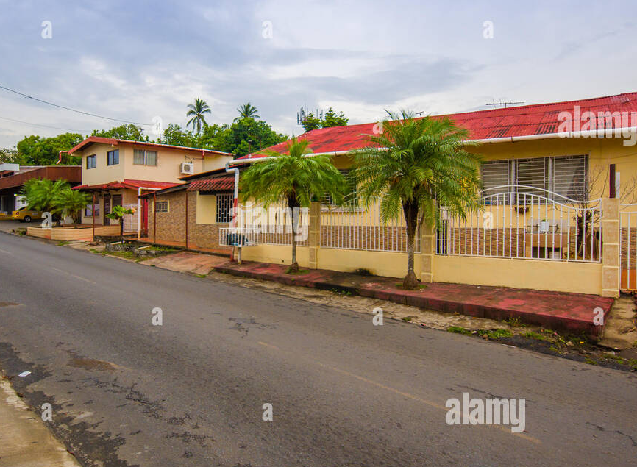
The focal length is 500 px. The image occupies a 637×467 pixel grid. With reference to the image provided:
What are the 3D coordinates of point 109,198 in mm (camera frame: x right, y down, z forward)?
(-14443, -2448, 33154)

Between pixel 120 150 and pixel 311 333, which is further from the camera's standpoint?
pixel 120 150

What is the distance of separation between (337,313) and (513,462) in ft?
19.2

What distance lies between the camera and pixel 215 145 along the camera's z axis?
164 ft

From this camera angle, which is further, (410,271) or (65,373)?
(410,271)

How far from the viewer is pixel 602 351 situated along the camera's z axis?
7348mm

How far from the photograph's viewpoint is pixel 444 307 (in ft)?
32.4

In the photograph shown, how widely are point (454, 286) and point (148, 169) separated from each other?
2572 cm

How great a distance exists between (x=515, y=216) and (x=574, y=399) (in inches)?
259

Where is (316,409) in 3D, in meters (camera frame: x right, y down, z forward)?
(-0.02, 1.64, 4.58)

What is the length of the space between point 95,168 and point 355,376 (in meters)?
33.8

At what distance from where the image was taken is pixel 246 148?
4748cm

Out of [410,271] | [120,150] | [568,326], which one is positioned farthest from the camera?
[120,150]

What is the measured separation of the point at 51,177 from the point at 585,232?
114 feet

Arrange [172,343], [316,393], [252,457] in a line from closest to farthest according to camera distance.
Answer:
[252,457] < [316,393] < [172,343]

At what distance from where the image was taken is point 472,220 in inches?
464

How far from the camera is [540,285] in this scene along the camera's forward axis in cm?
1036

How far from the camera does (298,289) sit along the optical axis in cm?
1257

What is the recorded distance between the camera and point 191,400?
464cm

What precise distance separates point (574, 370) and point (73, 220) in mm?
33390

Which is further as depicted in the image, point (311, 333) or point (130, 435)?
point (311, 333)

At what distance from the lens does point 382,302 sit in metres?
10.8

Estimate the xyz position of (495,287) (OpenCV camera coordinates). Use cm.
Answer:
(370, 115, 1093)
